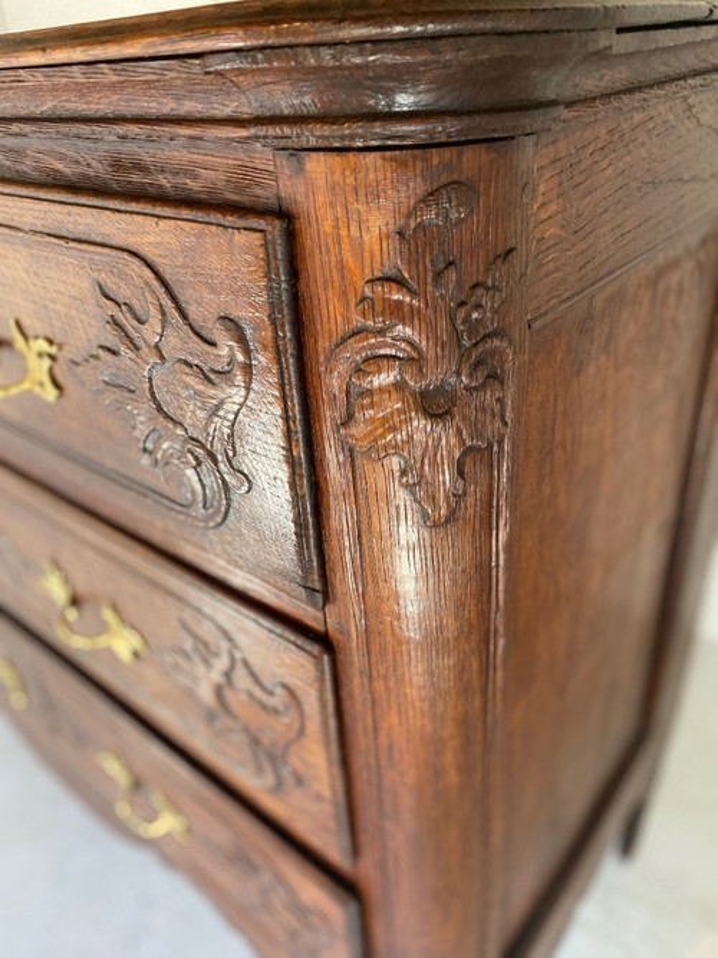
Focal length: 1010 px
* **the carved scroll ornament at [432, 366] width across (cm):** 8.1
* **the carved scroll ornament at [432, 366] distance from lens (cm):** 46.2
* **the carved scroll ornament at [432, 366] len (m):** 0.155
